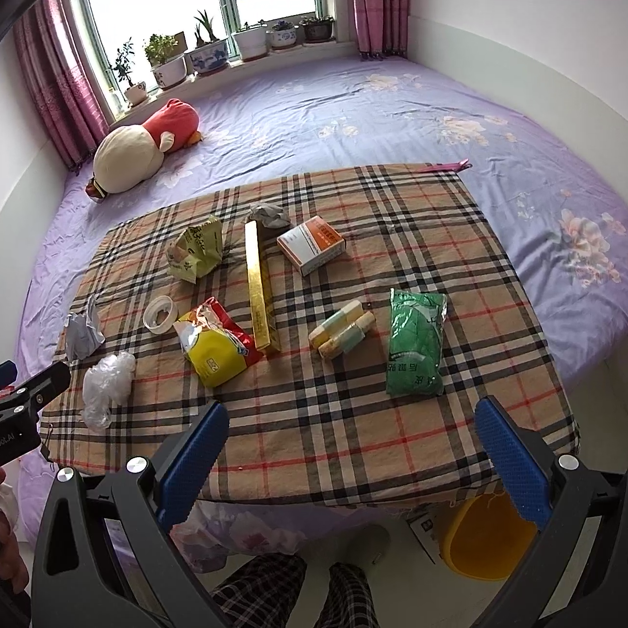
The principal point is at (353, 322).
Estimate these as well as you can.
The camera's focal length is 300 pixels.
What is the camera-relative position of the green packet, in millimeters, with the axes x right, y up, z forward?

(46, -21, 222)

Give the position of the yellow-green wrapper in the camera frame (x right, y up, z forward), in millimeters.

(-166, 71, 281)

Where would the grey crumpled wad be in the camera's coordinate system (x right, y up, z forward)? Give x, y, z in millimeters.

(-88, 107, 295)

Write the position of the white round lid relative to the camera as x, y, z, in millimeters, using the axes x right, y up, z forward.

(-203, 4, 266)

